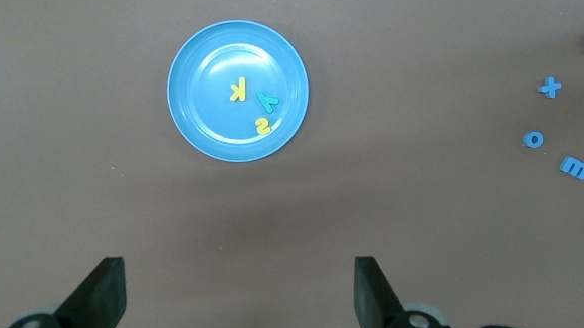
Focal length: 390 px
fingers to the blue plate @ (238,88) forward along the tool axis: 40 cm
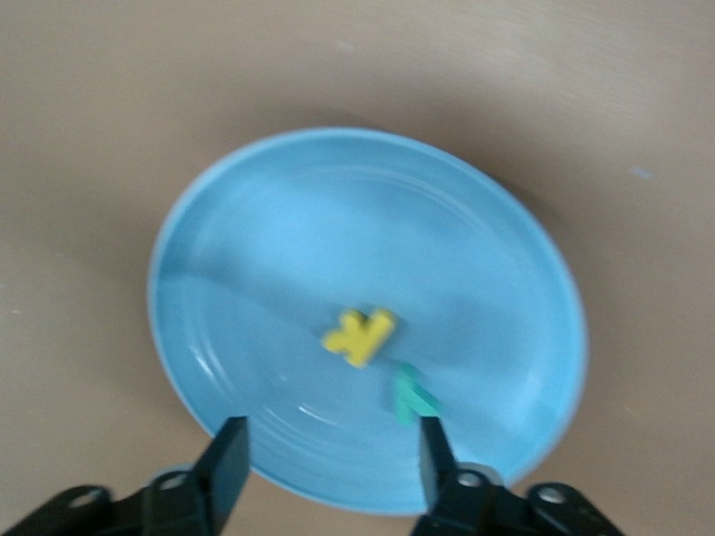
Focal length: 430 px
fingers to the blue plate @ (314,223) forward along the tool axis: 4 cm
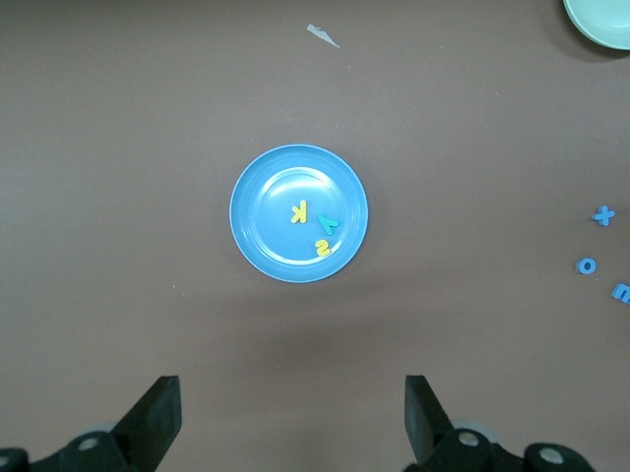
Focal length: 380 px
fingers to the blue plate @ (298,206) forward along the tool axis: 40 cm
